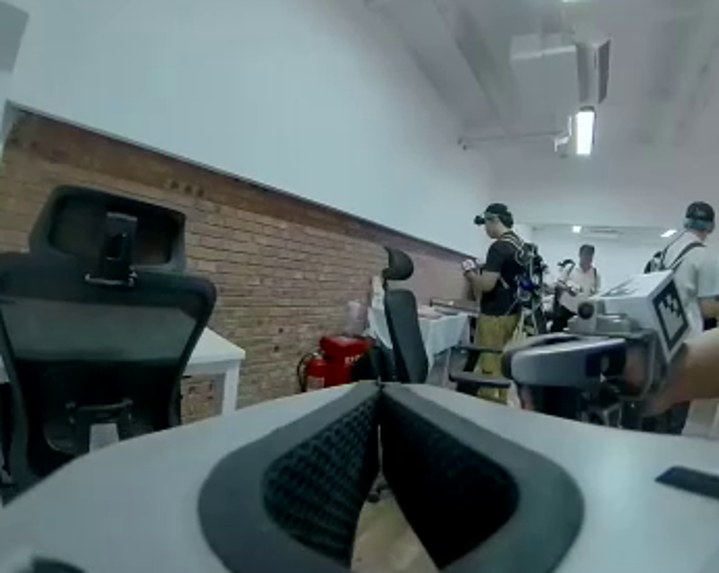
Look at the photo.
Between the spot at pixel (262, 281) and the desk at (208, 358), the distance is 0.91 metres.
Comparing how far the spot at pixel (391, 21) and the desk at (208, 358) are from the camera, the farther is the spot at pixel (391, 21).
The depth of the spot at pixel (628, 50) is 1.84 metres.
